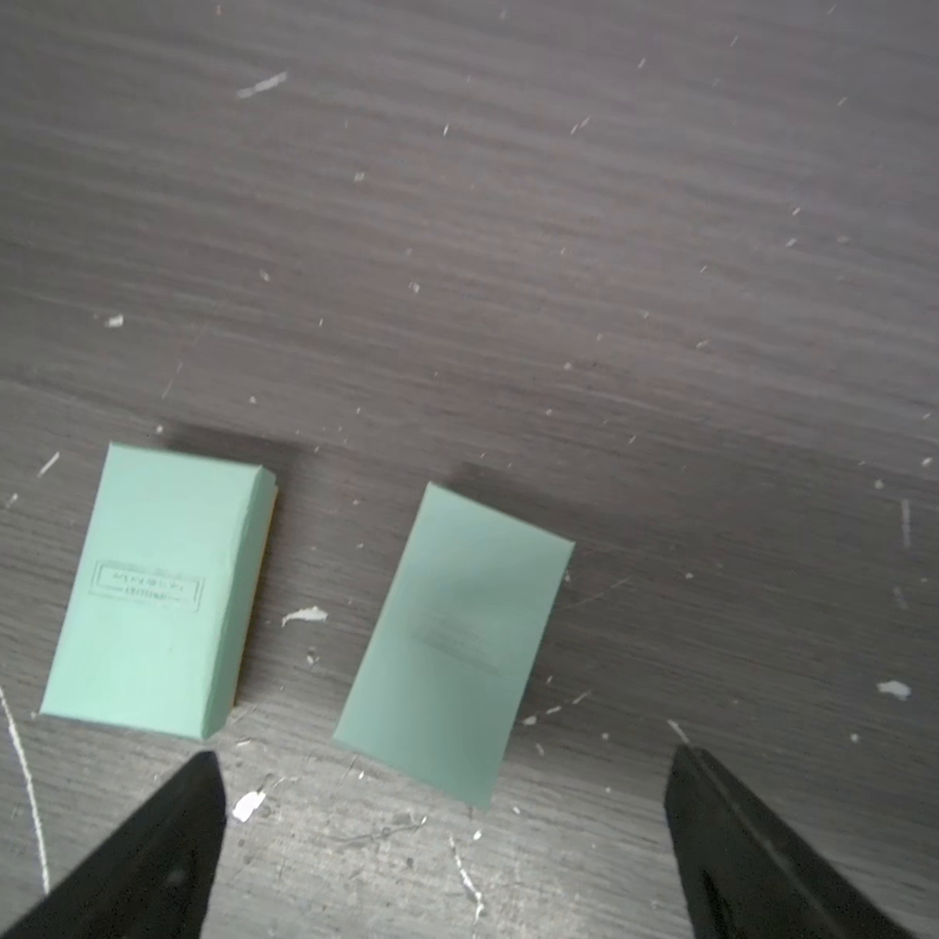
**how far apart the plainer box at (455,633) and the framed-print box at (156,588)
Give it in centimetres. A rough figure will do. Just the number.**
9

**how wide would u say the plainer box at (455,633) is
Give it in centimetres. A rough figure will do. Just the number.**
5

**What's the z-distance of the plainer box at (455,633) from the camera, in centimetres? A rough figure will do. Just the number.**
16

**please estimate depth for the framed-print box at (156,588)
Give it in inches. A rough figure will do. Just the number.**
6

